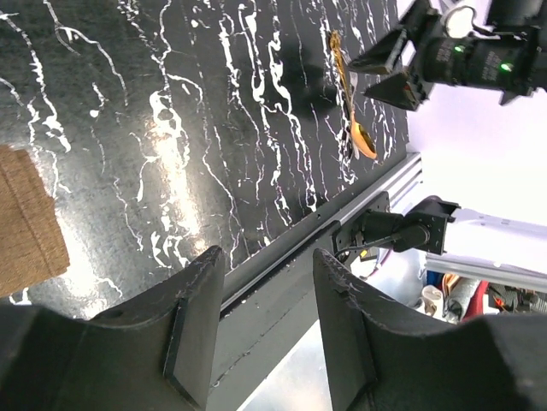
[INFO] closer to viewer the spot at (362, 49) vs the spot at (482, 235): the spot at (482, 235)
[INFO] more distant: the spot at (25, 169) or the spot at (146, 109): the spot at (146, 109)
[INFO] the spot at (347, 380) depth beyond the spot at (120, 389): 2.7 cm
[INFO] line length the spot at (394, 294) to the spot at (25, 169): 71.4 cm
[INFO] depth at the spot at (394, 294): 73.8 cm
